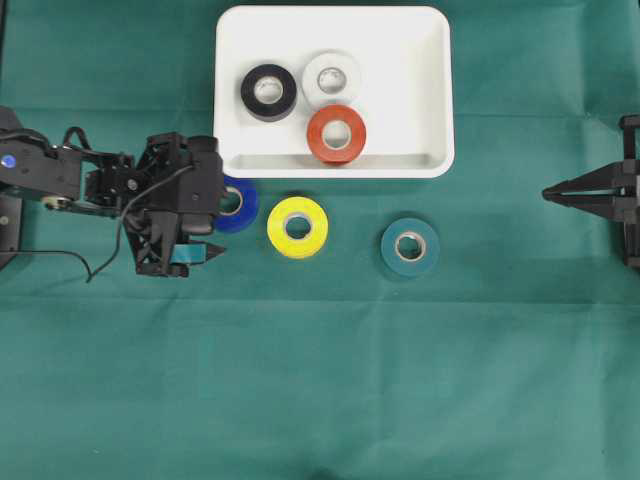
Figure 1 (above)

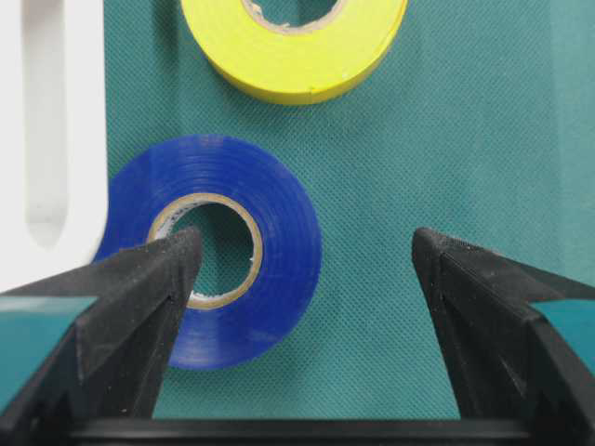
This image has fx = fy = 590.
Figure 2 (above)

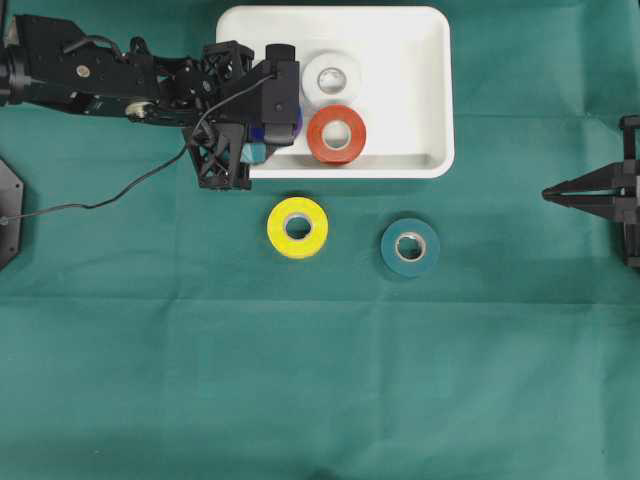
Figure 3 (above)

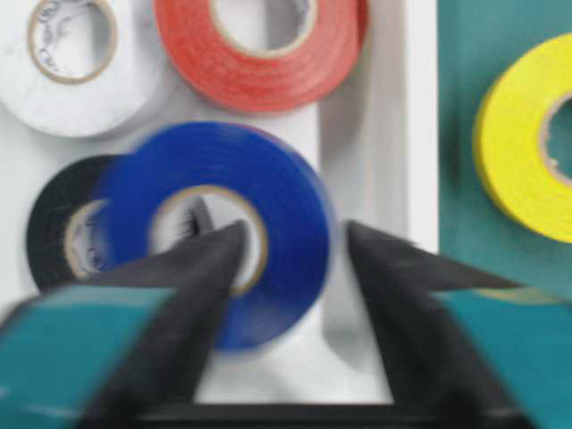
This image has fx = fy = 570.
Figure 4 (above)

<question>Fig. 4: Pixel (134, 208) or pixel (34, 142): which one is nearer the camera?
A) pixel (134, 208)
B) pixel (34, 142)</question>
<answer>A)</answer>
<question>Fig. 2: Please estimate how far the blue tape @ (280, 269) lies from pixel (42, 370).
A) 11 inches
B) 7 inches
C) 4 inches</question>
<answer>C)</answer>
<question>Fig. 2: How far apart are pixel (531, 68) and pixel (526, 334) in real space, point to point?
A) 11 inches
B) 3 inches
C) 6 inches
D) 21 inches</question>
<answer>C)</answer>
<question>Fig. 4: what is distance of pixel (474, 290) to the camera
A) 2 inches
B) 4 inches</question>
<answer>B)</answer>
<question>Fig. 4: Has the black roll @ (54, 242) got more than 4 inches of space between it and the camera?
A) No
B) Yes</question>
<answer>B)</answer>
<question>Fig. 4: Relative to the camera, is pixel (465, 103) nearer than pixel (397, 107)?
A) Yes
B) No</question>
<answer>B)</answer>
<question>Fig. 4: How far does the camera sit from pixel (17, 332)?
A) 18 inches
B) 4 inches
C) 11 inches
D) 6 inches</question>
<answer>B)</answer>
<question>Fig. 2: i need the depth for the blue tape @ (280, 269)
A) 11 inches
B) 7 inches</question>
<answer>B)</answer>
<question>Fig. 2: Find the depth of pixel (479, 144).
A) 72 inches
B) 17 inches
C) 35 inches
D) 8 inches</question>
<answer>D)</answer>
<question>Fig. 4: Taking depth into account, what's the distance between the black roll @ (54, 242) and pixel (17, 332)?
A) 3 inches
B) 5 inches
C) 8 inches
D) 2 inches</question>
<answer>B)</answer>
